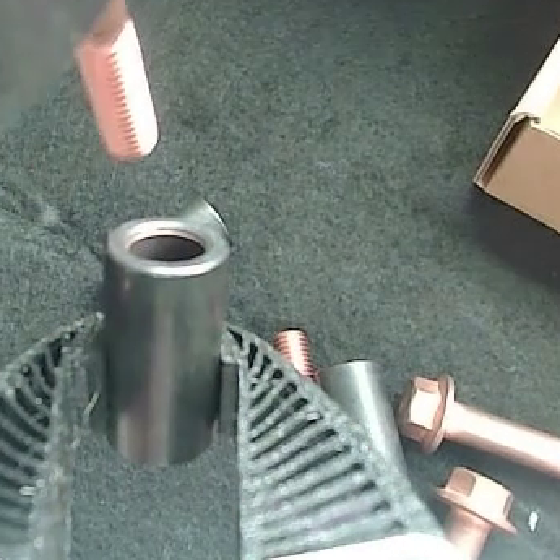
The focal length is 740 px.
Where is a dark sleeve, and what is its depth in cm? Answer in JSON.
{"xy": [169, 312], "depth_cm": 10.8}
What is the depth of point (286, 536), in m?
0.083
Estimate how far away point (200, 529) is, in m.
0.207
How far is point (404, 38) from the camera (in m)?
0.258
